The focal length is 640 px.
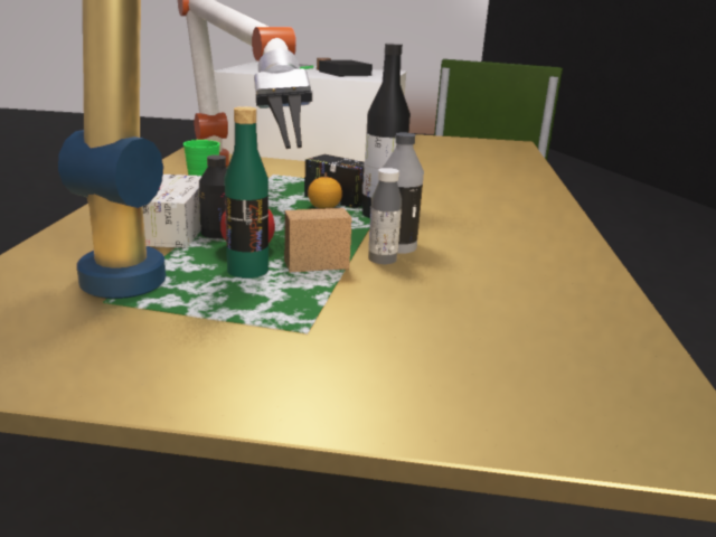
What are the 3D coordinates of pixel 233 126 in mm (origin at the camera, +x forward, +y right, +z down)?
(1571, -310, -351)

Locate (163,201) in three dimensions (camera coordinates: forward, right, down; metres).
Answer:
(0.960, -0.296, -0.101)

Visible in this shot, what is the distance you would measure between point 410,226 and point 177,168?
2.232 ft

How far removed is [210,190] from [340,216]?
231 millimetres

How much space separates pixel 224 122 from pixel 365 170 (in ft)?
1.473

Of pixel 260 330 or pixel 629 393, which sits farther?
pixel 260 330

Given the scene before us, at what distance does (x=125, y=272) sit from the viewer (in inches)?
31.81

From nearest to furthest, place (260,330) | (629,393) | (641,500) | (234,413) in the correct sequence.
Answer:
(641,500), (234,413), (629,393), (260,330)

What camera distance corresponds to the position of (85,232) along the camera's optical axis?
103.9 centimetres

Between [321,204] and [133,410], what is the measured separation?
646 mm

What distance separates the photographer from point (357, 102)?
58.57 inches

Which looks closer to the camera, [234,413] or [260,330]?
[234,413]

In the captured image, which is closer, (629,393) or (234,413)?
(234,413)

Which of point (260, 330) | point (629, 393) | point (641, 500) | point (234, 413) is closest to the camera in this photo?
point (641, 500)

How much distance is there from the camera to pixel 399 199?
3.111 ft

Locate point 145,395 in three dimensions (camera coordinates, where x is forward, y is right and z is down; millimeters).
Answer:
(627, -211, 126)

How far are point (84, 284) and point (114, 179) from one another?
15.8cm

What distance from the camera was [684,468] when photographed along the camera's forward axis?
57.6 centimetres

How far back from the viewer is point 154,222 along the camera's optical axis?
972 mm

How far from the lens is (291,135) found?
155.0 centimetres

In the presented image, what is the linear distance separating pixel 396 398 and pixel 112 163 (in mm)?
429

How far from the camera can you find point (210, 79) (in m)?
1.434

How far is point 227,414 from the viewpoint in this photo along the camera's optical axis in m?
0.607
